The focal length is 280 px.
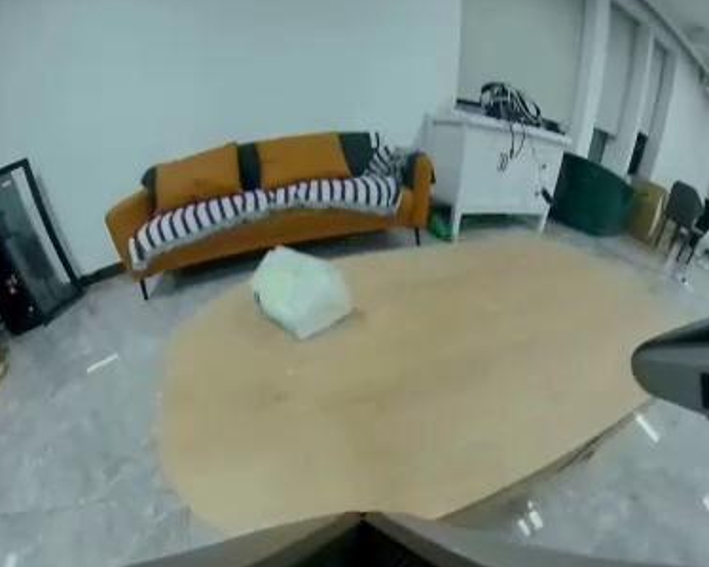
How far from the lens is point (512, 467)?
0.211 m

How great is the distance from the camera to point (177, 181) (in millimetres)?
1561

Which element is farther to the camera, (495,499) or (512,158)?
(512,158)

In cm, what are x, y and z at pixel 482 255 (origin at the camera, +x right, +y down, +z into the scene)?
(28.5, -7.3, 63.0)

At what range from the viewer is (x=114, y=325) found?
1.269m

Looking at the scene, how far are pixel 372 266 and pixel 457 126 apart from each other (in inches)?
66.75

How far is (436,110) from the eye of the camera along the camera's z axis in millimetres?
2069

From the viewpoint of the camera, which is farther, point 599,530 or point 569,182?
point 569,182

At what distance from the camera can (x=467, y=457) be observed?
224 mm

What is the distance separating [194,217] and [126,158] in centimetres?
85.9

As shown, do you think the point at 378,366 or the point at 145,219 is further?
the point at 145,219

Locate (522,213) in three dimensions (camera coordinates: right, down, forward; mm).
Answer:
(1298, -607, 2137)

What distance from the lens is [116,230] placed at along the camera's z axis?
127.5cm

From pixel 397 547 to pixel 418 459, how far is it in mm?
188

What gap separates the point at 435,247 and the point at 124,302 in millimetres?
1771

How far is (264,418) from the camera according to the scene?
27.0cm

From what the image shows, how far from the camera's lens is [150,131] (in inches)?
63.05

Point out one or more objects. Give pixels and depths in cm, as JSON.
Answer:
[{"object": "table", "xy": [440, 378], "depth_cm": 31.5}]
